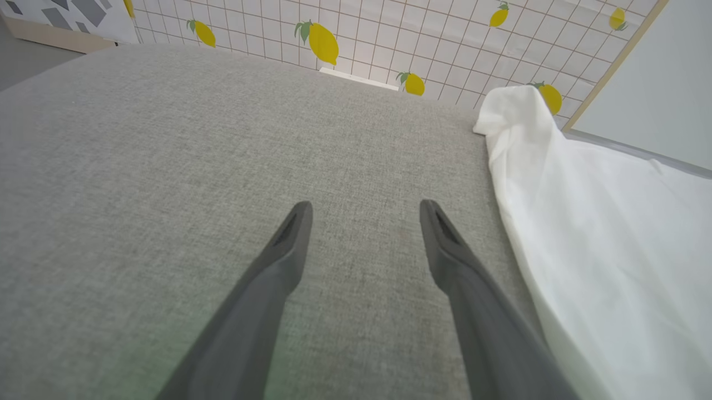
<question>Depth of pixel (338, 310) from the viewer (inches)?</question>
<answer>3.7 inches</answer>
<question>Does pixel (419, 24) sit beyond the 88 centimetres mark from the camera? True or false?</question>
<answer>False</answer>
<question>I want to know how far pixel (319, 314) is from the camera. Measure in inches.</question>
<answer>3.7 inches</answer>
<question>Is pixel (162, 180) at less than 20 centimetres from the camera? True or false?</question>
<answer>True</answer>
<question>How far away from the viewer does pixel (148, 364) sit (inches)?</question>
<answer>3.0 inches</answer>
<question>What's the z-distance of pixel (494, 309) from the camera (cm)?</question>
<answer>6.4 centimetres</answer>
